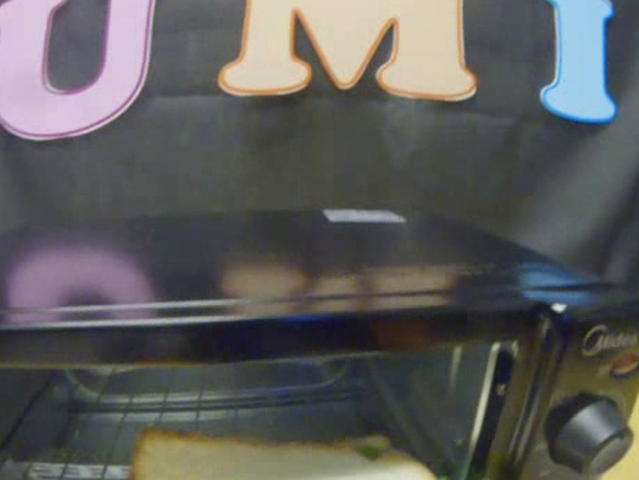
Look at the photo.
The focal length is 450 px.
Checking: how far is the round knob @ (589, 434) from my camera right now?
About 0.121 meters
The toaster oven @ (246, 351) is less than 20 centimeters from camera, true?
Yes
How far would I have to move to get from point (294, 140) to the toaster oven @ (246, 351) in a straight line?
About 0.504 meters
